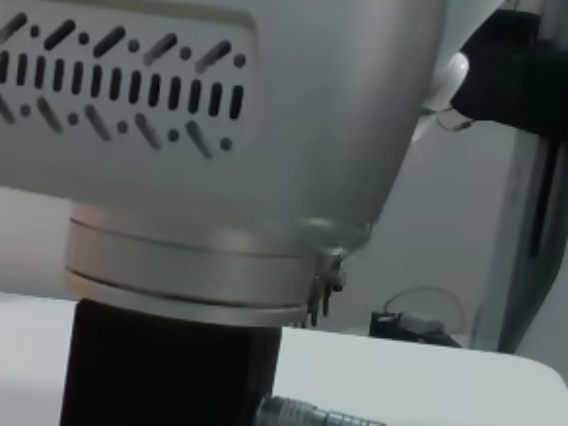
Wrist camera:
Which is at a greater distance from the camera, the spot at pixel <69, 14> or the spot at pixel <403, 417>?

the spot at pixel <403, 417>

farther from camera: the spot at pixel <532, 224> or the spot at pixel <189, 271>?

the spot at pixel <532, 224>

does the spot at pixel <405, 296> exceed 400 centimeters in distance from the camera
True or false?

false

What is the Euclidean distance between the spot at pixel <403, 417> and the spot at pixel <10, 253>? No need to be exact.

30 centimeters

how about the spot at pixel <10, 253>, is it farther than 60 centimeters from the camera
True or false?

true

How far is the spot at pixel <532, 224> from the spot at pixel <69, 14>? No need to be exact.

189 centimeters

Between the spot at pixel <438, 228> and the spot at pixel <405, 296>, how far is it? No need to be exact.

14 centimeters

